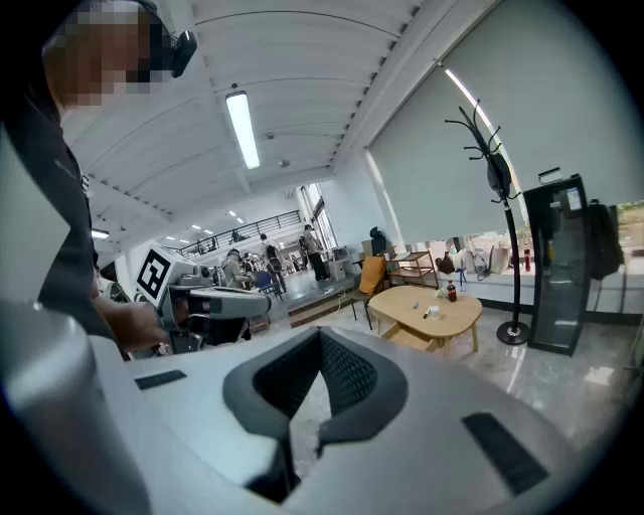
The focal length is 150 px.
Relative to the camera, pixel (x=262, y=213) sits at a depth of 4.19 metres.
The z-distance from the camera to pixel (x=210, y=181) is 2.19 metres.
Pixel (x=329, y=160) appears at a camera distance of 3.08 metres.
